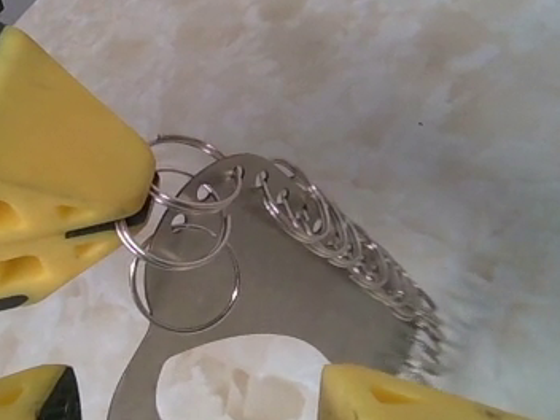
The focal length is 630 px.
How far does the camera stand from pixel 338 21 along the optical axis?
404 millimetres

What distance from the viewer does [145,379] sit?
31.5 centimetres

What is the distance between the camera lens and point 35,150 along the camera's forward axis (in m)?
0.10

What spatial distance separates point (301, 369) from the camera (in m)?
0.28

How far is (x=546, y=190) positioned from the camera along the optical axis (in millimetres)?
284

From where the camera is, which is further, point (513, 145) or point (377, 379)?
point (513, 145)

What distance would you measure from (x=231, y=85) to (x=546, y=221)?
21.7 centimetres

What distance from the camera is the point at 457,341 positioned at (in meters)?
0.26

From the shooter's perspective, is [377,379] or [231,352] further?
[231,352]

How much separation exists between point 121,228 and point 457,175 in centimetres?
22.0

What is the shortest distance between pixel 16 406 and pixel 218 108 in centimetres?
34.4

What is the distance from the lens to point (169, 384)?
30.7 cm

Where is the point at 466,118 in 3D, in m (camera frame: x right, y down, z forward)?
(0.091, -0.046, 0.321)

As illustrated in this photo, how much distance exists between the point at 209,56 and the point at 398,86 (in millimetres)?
155

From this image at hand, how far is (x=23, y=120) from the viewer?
10.4 cm

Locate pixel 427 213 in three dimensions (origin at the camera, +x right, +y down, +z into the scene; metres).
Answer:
(0.067, 0.001, 0.301)

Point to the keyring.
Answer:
(341, 241)

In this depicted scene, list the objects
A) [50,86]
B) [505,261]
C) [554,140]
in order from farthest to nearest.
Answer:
[554,140]
[505,261]
[50,86]
